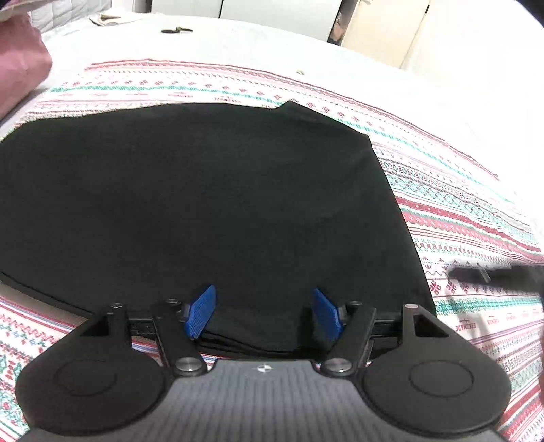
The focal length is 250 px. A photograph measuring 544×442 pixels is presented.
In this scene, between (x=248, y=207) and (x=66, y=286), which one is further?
(x=248, y=207)

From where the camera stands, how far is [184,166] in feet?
0.730

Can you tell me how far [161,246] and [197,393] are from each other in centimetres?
14.0

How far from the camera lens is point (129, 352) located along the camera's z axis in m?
0.058

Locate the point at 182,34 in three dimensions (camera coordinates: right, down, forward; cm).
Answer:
(-27.6, -62.6, 59.9)

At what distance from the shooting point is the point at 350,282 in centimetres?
19.1

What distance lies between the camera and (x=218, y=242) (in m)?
0.185

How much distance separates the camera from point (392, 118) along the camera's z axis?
0.478 meters

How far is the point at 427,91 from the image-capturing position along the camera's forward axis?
3.111 feet

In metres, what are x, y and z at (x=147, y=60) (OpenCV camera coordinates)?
(-0.255, -0.352, 0.397)

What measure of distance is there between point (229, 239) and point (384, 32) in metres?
2.732

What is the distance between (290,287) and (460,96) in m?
2.273

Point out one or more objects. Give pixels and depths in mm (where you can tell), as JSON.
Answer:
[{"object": "pink pillow", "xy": [20, 64]}, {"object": "pale bed", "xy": [272, 47], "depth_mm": 638}, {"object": "striped patterned cloth", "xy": [458, 211], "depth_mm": 326}]

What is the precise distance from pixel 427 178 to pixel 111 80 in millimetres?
570

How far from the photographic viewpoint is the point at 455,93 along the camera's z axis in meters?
1.449

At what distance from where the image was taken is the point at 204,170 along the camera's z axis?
0.740 ft

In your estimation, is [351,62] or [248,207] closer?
[248,207]

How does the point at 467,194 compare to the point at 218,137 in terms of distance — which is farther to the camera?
the point at 467,194
